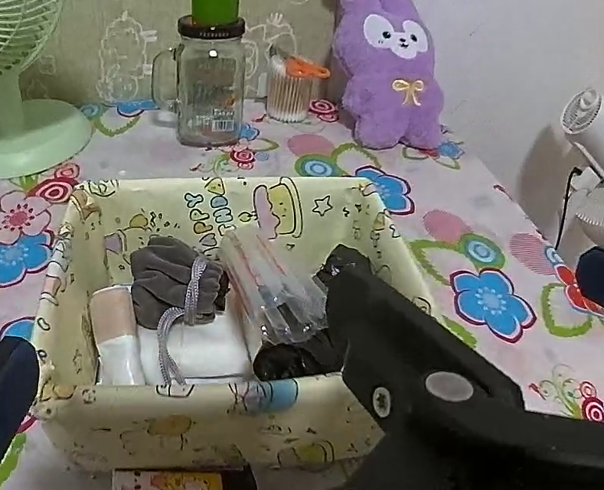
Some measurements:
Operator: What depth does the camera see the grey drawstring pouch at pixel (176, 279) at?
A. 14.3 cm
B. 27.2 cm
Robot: B
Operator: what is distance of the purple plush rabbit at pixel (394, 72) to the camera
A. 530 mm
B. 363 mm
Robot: A
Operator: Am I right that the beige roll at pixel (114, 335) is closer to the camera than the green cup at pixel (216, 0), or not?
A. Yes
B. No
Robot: A
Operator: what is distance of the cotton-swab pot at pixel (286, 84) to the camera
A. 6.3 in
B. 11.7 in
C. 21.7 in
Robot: C
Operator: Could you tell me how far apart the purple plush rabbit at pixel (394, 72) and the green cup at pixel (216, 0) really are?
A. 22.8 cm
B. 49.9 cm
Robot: A
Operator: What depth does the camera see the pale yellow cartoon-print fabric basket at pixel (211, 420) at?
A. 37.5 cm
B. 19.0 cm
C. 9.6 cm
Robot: B
